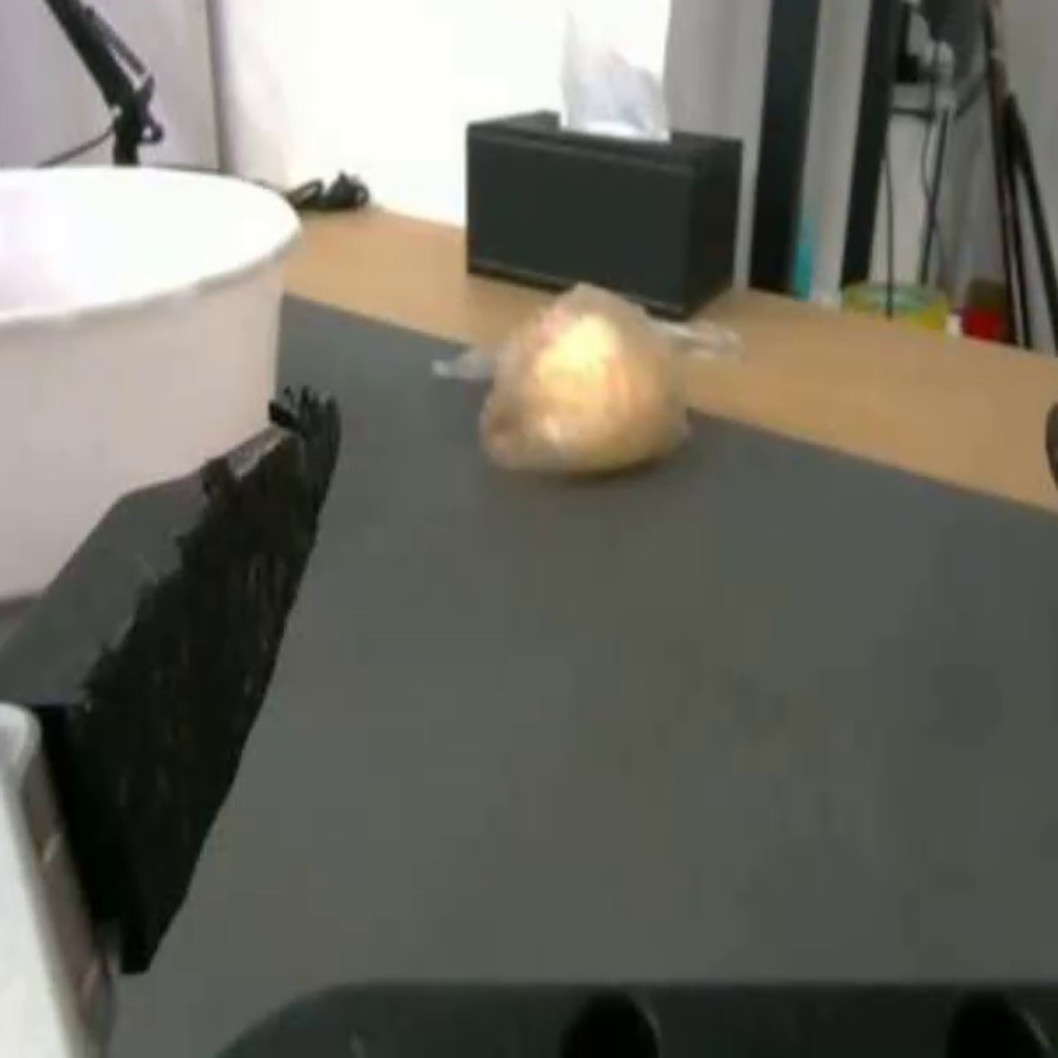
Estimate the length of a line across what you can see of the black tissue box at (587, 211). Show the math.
Actual span ≈ 22.7 cm
Edges: (467, 194), (736, 232)
Span in pixels = sqrt((736 - 467)^2 + (232 - 194)^2) = 272 px
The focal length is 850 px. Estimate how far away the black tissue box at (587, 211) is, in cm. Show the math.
Depth = focal length * actual span / span in pixels = 850 * 22.7 / 272 = 70.9 cm
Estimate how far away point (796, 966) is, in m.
0.240
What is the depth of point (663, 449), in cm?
46.0
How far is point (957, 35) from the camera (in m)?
2.274
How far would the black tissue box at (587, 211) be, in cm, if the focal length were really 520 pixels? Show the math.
Depth = focal length * actual span / span in pixels = 520 * 22.7 / 272 = 43.4 cm
